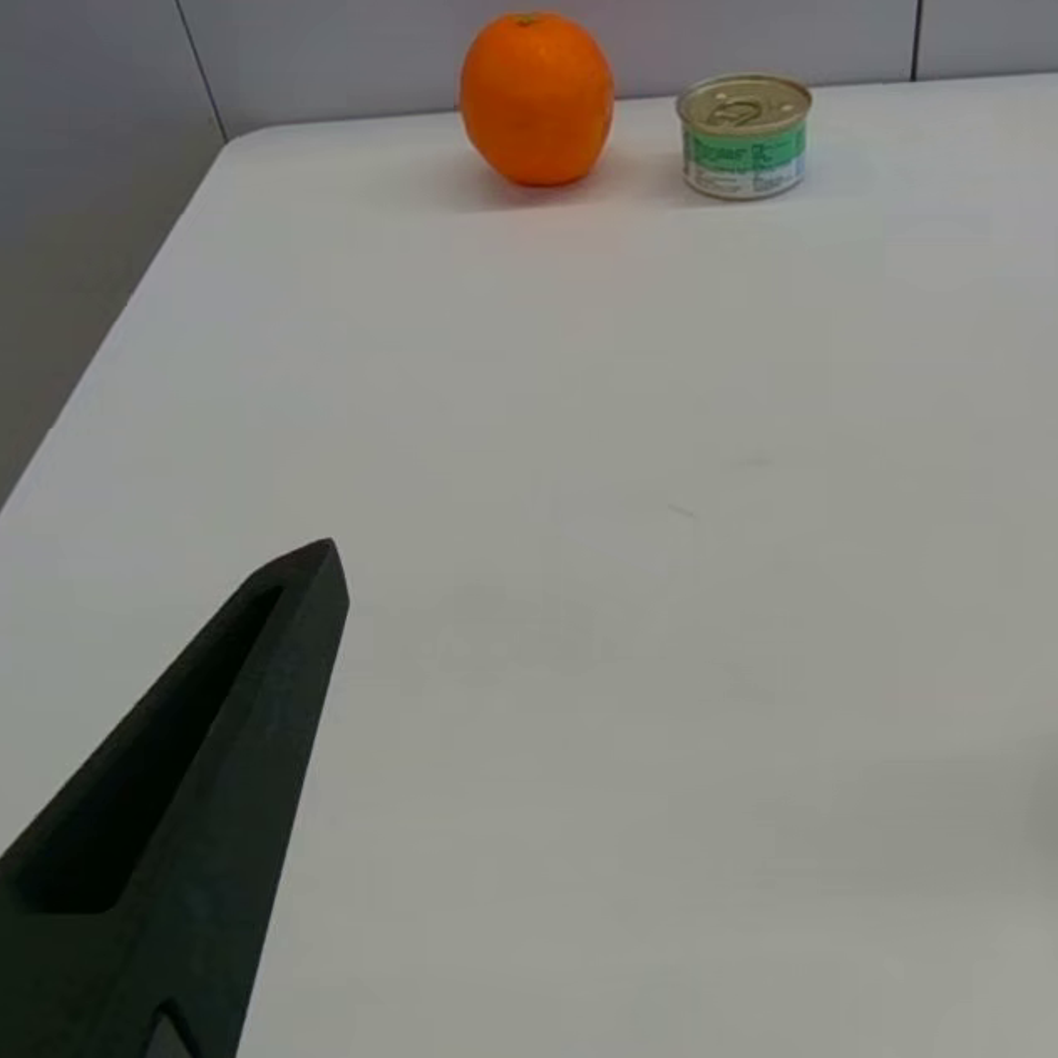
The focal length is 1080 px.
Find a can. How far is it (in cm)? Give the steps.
Pixel: (745, 111)
Edge pixels: (683, 136), (806, 136)
Size in pixels = 806 - 683 = 123 px
Physical size ≈ 5.8 cm
Depth = focal length · physical size / size in pixels = 1080 · 5.8 / 123 = 50.9 cm
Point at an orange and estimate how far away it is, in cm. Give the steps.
Pixel: (538, 86)
Edge pixels: (459, 98), (613, 98)
Size in pixels = 613 - 459 = 154 px
Physical size ≈ 7.3 cm
Depth = focal length · physical size / size in pixels = 1080 · 7.3 / 154 = 51.2 cm
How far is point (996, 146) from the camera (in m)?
0.55
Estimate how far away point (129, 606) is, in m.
0.35
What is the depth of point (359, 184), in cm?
56.4
